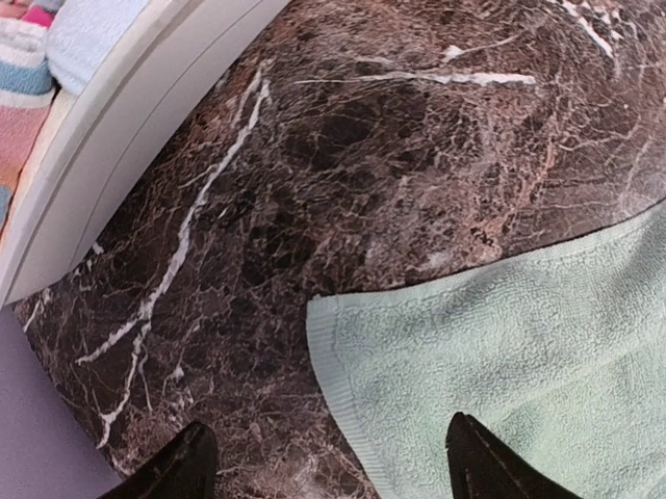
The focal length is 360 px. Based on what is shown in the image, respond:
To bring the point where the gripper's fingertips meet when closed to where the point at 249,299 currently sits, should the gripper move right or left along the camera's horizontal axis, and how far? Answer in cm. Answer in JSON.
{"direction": "left", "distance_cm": 3.9}

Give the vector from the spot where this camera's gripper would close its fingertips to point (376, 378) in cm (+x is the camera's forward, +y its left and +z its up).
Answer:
(6.5, -2.2, -0.5)

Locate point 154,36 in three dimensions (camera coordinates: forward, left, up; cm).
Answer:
(9.7, 5.7, 7.2)

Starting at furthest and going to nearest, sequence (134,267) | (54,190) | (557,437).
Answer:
1. (134,267)
2. (557,437)
3. (54,190)

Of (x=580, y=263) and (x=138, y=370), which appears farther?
(x=138, y=370)

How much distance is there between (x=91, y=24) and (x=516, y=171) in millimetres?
191

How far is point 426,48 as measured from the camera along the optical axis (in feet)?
0.483

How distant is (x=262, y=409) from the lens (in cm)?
17.1

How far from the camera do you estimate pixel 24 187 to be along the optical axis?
0.128 metres

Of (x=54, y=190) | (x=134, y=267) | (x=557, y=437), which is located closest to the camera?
(x=54, y=190)

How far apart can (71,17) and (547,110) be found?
0.216 m

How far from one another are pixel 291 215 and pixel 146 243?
0.089 m

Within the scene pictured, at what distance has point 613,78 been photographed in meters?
0.124

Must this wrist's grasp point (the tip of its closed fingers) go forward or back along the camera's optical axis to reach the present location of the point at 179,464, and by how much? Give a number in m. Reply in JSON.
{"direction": "back", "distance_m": 0.025}

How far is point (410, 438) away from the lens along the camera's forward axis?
15.3 cm

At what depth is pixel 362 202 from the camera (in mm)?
157

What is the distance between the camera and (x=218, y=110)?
0.173m

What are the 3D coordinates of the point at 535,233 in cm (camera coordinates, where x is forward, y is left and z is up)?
(13.9, -9.3, 0.8)

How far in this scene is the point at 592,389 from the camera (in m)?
0.131

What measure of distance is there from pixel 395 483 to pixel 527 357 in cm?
9.2

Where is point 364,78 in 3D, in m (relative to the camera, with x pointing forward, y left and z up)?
(0.155, -0.019, 0.081)

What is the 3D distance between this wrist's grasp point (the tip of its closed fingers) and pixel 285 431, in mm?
89

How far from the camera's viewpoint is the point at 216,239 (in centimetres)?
17.4

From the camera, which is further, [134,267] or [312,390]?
[134,267]

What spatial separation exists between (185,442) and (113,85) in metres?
0.114

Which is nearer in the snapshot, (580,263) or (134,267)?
(580,263)

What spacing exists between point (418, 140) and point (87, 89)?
0.135 meters
